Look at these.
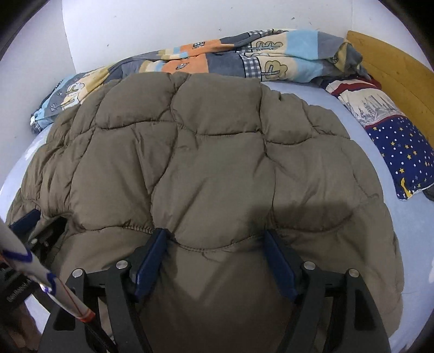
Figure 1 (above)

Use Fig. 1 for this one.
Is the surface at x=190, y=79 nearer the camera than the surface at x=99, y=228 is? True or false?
false
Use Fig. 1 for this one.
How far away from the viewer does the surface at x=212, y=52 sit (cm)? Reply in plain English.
Approximately 47.9 cm.
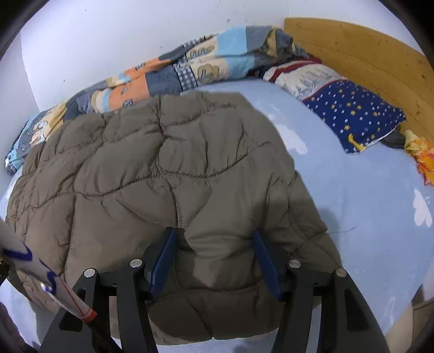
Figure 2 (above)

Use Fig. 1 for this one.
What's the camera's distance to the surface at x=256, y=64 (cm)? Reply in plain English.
I'd estimate 42.7 cm.
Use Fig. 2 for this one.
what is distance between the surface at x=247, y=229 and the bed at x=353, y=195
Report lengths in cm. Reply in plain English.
Around 21.1 cm, point to point.
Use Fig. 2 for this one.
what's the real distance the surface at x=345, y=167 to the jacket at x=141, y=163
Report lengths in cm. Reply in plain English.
~31.8 cm
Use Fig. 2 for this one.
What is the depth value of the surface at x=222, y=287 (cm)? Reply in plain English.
Maybe 8.9 cm.
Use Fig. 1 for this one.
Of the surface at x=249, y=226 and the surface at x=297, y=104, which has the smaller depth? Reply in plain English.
The surface at x=249, y=226, it seems.
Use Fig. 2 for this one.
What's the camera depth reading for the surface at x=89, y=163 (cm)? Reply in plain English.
I'd say 14.1 cm.
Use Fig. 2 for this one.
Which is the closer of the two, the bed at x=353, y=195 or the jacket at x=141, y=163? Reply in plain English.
Going with the jacket.
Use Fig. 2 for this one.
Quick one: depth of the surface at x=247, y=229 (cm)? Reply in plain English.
Looks like 10.4 cm.
